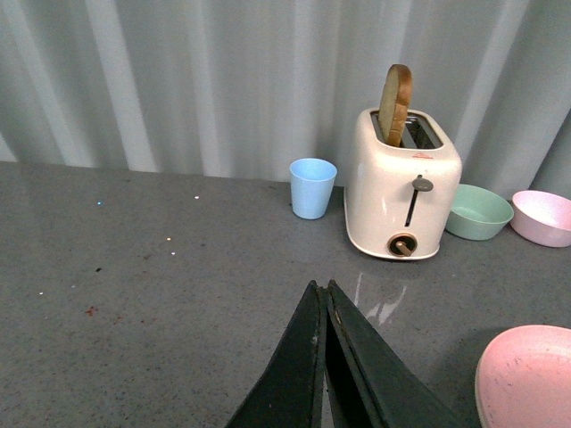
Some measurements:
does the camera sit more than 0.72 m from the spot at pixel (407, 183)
No.

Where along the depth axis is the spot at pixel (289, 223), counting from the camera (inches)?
24.1

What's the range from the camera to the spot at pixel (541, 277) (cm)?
52.3

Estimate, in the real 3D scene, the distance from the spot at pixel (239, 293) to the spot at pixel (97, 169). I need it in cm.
49.0

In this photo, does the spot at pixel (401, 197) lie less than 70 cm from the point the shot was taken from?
Yes.

